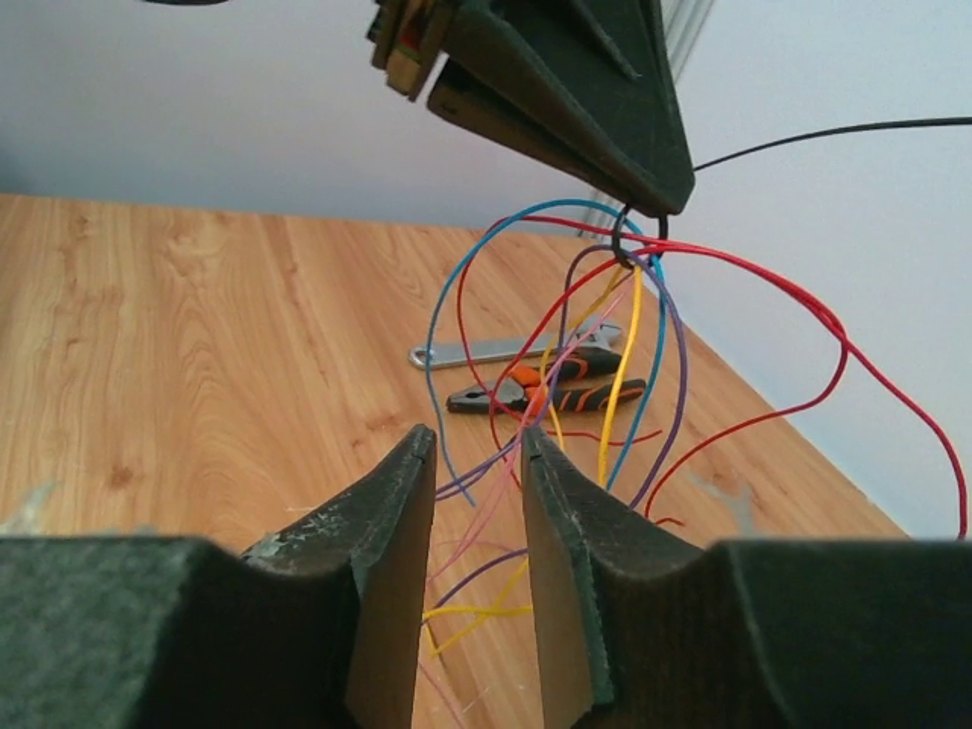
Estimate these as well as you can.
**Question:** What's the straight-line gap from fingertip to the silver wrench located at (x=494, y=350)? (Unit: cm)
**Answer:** 39.3 cm

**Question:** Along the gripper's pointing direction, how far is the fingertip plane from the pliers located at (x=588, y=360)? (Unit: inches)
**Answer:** 10.8 in

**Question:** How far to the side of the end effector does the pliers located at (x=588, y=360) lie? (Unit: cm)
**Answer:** right: 10.5 cm

